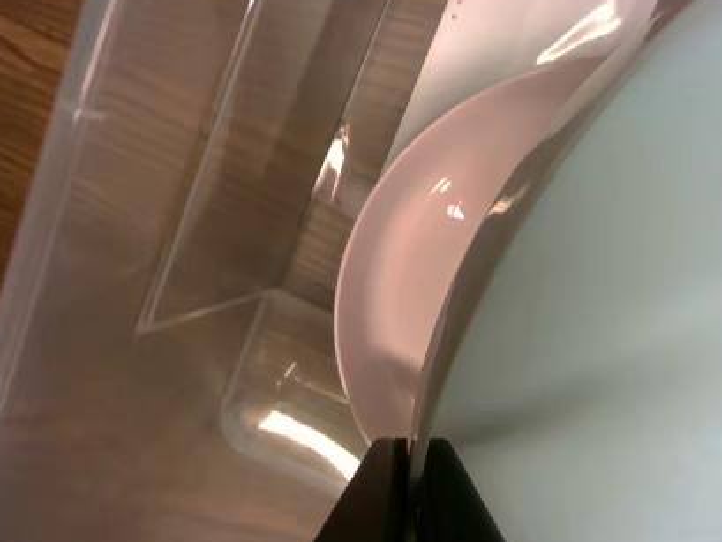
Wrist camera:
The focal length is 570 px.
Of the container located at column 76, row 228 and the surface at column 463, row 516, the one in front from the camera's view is the surface at column 463, row 516.
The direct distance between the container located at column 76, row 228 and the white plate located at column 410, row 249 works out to 6.1 inches.
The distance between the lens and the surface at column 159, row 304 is 10.4 inches.
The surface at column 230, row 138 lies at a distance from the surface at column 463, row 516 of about 8.3 inches.
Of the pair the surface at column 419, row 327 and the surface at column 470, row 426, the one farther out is the surface at column 419, row 327.
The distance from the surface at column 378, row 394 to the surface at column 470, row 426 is 4.5 inches.
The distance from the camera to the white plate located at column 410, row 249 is 8.3 inches.
